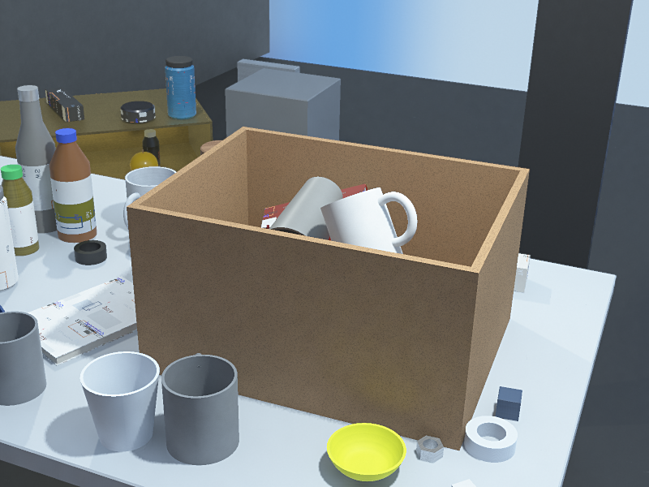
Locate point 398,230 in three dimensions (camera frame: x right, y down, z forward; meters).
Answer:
(0.101, -0.017, 1.217)

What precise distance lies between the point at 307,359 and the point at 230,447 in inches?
4.99

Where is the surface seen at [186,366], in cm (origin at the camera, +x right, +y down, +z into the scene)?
(-15.1, 13.4, 97.1)

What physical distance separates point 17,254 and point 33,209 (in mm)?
74

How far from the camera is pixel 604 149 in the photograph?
6.969 ft

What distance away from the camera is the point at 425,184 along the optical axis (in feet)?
3.852

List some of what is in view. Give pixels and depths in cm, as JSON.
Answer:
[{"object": "mug", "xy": [368, 221], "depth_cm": 95.8}]

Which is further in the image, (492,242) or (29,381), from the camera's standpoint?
(29,381)

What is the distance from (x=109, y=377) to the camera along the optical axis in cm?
98.5

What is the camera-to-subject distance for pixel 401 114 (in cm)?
497.0

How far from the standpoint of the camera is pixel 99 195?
157.4 centimetres

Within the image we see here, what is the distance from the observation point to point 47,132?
4.553 feet

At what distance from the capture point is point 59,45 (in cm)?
426.1

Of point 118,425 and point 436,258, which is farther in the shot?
point 436,258

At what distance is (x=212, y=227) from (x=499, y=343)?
1.377 ft

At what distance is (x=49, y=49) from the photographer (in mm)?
4208

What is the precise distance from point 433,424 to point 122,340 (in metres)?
0.430

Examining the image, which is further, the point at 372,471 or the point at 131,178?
the point at 131,178
